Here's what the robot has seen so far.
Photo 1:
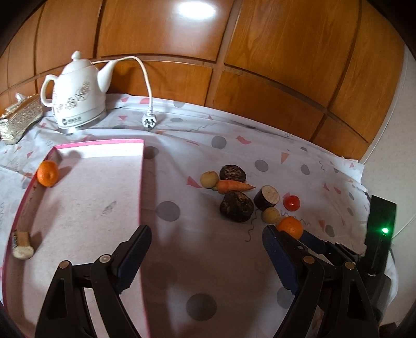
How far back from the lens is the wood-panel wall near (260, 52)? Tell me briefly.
Approximately 11.6 inches.
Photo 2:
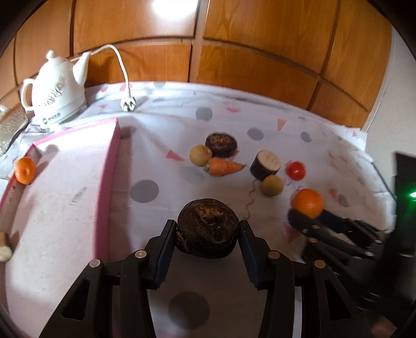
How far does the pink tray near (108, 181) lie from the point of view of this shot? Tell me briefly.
Roughly 5.4 inches.
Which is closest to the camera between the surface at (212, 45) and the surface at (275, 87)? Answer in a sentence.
The surface at (212, 45) is nearer.
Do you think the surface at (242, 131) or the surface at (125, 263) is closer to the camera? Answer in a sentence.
The closer one is the surface at (125, 263).
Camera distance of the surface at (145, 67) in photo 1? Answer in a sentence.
It's about 13.0 inches away.
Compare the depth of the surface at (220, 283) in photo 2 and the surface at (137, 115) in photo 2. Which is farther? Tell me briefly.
The surface at (137, 115) in photo 2.
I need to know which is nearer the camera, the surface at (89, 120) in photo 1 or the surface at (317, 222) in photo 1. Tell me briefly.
The surface at (317, 222) in photo 1.
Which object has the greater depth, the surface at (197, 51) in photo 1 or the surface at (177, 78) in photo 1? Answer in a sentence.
My answer is the surface at (177, 78) in photo 1.
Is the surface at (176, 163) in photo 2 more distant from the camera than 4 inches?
Yes.
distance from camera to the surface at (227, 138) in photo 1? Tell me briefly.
Estimated at 12.5 inches.
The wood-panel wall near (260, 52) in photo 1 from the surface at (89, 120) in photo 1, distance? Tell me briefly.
Somewhere around 17.9 inches.
